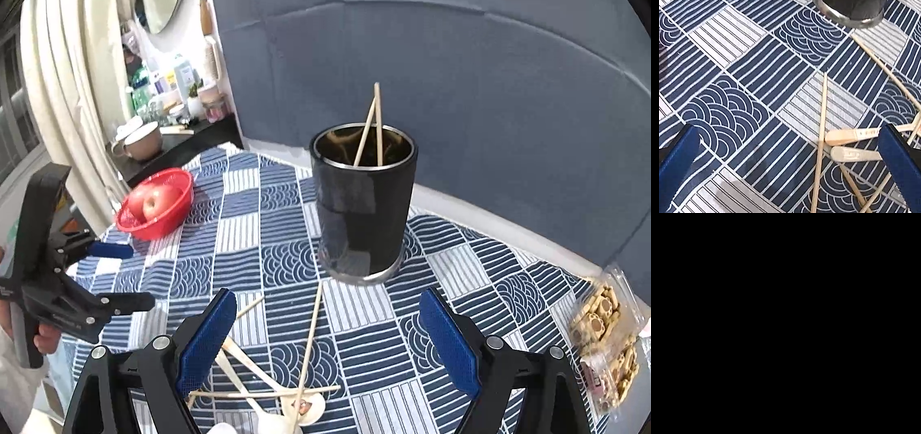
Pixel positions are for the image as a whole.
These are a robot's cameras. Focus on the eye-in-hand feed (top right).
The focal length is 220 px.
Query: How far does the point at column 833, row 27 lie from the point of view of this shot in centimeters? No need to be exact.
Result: Roughly 28 cm.
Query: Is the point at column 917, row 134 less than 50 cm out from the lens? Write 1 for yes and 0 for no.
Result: 1
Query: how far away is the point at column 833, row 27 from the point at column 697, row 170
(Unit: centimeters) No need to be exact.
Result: Around 24 cm.
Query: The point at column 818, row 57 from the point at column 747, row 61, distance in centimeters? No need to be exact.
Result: approx 8 cm
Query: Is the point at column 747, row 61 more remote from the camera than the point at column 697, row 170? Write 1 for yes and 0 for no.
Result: 1
